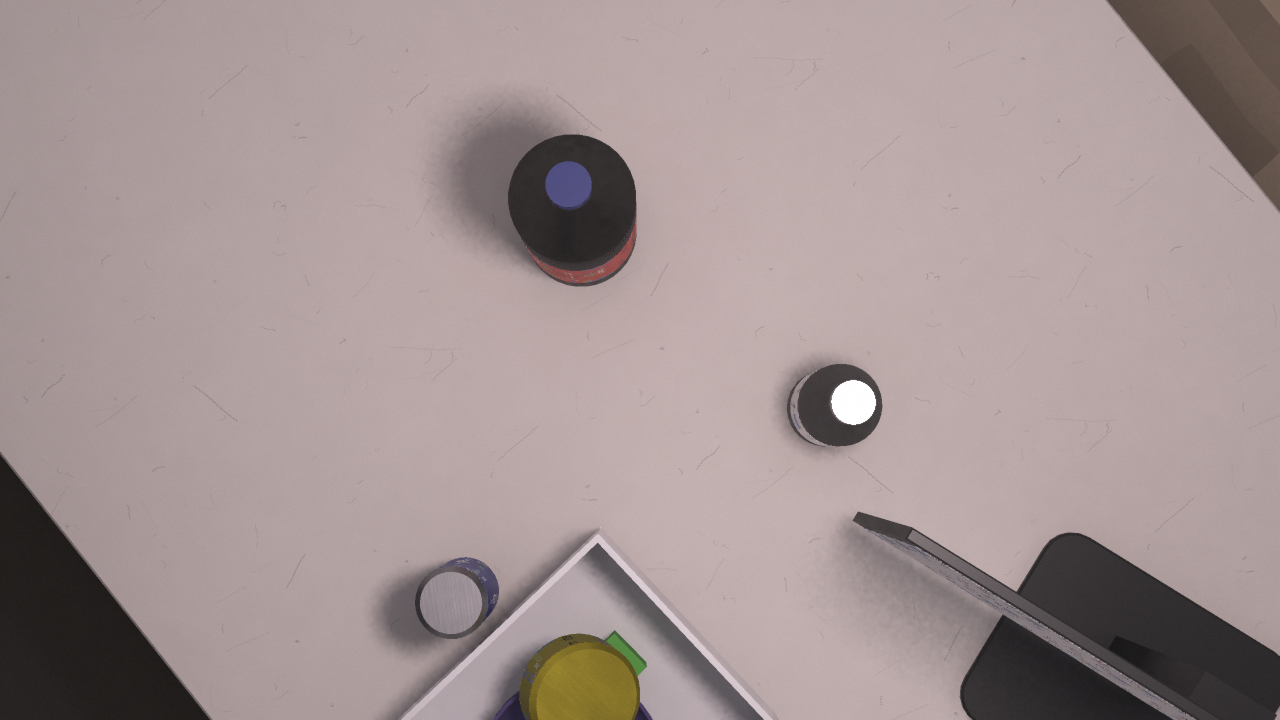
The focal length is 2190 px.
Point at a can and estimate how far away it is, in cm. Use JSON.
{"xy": [456, 597], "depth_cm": 158.6}
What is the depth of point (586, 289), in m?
1.730
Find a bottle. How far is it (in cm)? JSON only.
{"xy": [835, 406], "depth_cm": 149.5}
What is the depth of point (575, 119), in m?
1.735
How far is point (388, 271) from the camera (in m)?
1.730
